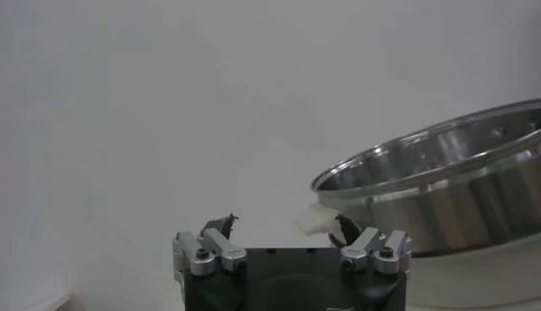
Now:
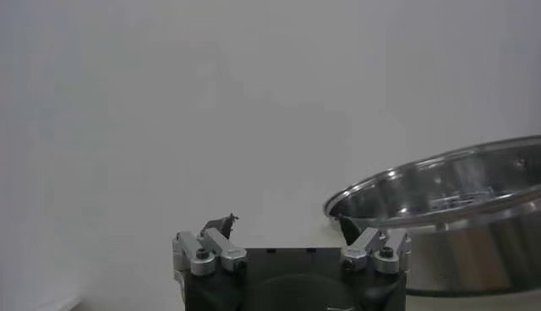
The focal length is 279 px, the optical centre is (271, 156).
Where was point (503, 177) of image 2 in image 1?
[484, 147]
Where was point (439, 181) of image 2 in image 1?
[423, 156]
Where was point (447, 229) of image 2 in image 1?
[430, 190]
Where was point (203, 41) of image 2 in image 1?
[184, 27]
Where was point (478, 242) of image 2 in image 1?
[458, 200]
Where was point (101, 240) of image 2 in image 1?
[90, 234]
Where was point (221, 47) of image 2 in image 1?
[203, 33]
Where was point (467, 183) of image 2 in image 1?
[451, 156]
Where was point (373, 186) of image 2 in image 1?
[360, 163]
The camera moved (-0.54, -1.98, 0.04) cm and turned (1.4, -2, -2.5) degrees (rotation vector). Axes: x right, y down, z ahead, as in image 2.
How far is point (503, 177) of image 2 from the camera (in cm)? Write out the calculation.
In image 1: (484, 147)
Lens distortion: small
With the camera's turn undone = (484, 147) rotated by (-1.4, 2, 2.5) degrees = (500, 163)
Disparity in y = 163 − 177 = -14 px
Pixels from centre = 163 − 156 = 7 px
Depth = (focal length × move down − pixels from centre × move ahead) ÷ disparity = (279 × (-1.98) − 7 × 0.04) ÷ (-14) = (-552.42 − 0.28) ÷ (-14) = -552.7 ÷ (-14) = 39.5 cm
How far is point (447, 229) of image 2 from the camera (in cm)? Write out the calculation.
In image 1: (430, 190)
Lens distortion: small
With the camera's turn undone = (430, 190) rotated by (-1.4, 2, 2.5) degrees = (442, 205)
Disparity in y = 205 − 229 = -24 px
Pixels from centre = 205 − 156 = 49 px
Depth = (focal length × move down − pixels from centre × move ahead) ÷ disparity = (279 × (-1.98) − 49 × 0.04) ÷ (-24) = (-552.42 − 1.96) ÷ (-24) = -554.38 ÷ (-24) = 23.1 cm
